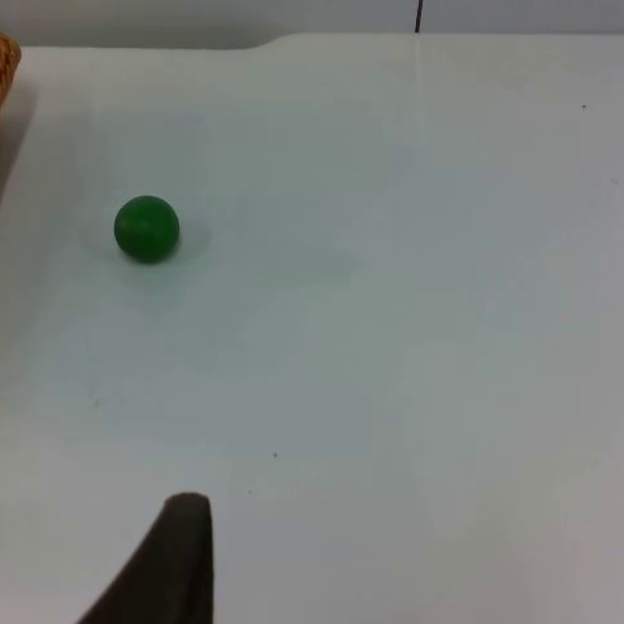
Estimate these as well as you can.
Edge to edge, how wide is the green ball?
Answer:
About 4.3 cm, judging by the image.
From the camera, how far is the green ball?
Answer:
Depth: 52.6 cm.
